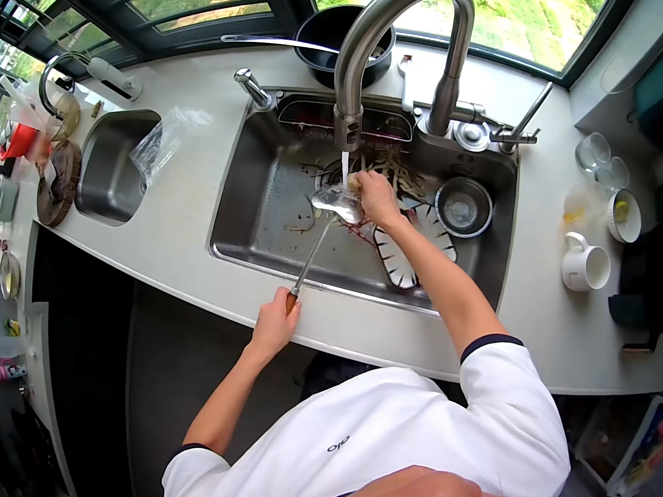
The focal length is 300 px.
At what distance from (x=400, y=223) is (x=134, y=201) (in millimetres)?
941

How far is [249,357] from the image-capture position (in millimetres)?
449

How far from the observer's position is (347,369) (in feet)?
1.726

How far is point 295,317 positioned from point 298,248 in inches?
12.32

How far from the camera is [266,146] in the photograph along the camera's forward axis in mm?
775

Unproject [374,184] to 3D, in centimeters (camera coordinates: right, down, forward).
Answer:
(8.2, -12.0, 55.2)

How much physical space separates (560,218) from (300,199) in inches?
25.76

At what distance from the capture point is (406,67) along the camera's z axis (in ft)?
1.788

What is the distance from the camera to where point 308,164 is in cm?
81.8

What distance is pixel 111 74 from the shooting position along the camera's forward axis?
0.552 meters

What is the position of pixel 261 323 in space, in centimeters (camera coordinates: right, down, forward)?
(-11.8, 12.9, 48.5)

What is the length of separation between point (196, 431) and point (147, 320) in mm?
2161

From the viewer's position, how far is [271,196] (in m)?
0.817

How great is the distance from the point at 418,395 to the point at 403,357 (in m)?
0.261

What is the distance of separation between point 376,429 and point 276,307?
0.297 meters

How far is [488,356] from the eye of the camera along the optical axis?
0.898 ft

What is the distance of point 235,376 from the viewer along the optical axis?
1.401 feet

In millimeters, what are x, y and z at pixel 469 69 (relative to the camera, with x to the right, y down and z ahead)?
(292, -362, 480)
